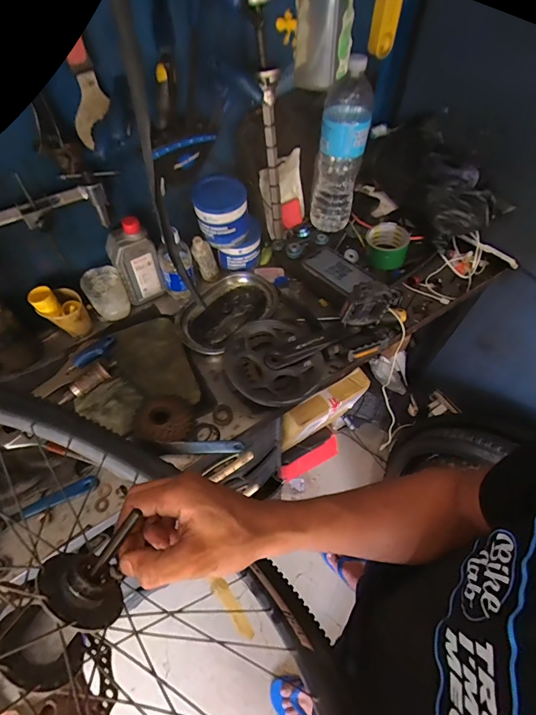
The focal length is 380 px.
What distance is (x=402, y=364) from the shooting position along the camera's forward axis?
128.0cm

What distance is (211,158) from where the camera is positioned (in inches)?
26.80

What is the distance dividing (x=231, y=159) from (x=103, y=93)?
25.3 centimetres

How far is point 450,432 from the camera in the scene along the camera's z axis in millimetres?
1065

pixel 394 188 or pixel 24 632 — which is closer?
pixel 24 632

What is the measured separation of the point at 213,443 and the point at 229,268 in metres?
0.41

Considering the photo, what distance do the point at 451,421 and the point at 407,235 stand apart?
1.983 feet

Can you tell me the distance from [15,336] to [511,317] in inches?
41.40

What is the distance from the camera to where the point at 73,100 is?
1.744ft

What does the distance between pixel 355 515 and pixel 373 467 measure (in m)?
1.21

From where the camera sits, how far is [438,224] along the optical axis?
77.7cm

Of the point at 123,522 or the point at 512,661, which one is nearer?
the point at 512,661

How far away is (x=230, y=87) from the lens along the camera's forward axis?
22.71 inches

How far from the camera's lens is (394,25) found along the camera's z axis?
0.73 metres

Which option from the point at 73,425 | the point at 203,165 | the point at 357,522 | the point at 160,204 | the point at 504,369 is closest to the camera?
the point at 357,522

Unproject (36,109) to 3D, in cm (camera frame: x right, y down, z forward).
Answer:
(-30.5, -32.8, 49.9)

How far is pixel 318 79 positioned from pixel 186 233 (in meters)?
0.39

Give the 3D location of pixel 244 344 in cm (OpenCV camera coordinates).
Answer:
(-4.2, -2.3, 68.5)

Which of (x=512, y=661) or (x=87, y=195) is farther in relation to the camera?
(x=87, y=195)

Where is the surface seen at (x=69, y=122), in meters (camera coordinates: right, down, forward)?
(-0.287, -0.339, 0.546)

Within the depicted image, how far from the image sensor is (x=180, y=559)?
0.925 feet

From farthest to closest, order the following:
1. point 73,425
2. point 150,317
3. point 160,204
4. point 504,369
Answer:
point 504,369 > point 150,317 > point 73,425 > point 160,204

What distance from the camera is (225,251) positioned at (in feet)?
2.60
